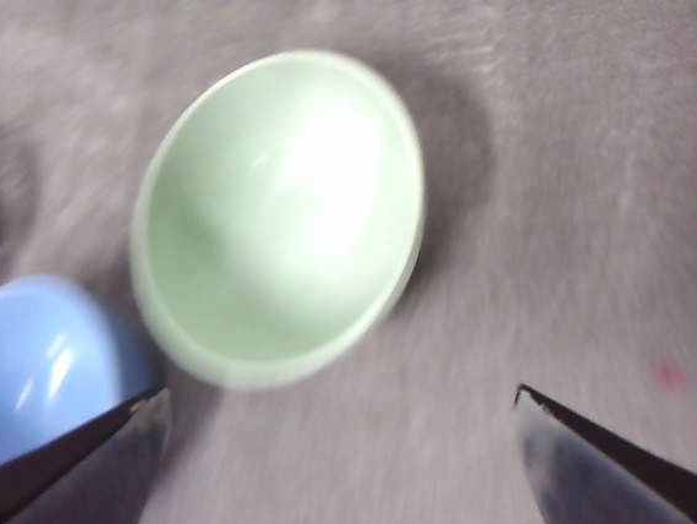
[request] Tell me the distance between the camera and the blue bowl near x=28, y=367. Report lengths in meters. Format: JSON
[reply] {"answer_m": 0.317}
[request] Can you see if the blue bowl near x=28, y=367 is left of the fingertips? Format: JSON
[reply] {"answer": true}
